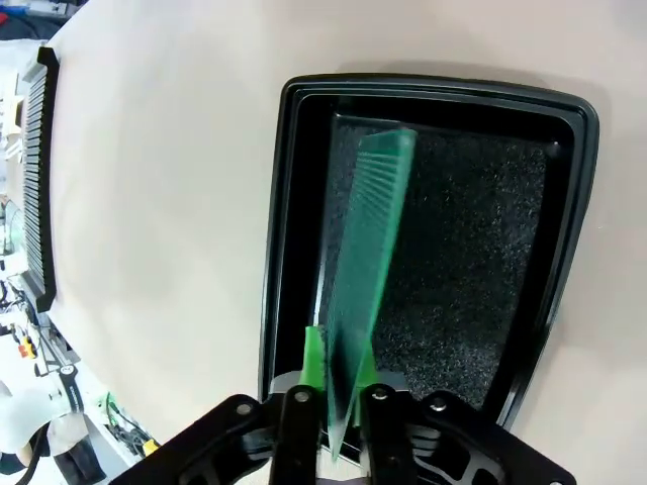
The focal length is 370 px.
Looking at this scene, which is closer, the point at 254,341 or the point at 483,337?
the point at 483,337

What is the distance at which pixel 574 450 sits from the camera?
13.3 cm

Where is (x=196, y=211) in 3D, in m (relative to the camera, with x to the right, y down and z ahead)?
(-0.096, -0.028, 0.259)

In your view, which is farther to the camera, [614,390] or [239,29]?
[239,29]

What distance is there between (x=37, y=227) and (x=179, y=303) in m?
0.465

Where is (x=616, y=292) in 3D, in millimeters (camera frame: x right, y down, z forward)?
(125, 18, 119)

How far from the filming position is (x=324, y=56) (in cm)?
18.1

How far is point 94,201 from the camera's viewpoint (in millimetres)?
376

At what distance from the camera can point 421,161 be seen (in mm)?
154

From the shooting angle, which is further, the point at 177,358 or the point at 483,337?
the point at 177,358

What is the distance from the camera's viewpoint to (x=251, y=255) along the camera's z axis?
233 millimetres

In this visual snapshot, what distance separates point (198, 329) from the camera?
0.925 ft

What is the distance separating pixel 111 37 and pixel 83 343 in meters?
0.462

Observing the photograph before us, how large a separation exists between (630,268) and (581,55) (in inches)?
3.67

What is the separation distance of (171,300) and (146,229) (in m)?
0.070

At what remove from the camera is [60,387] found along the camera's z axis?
66.7 cm

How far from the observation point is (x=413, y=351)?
169 mm
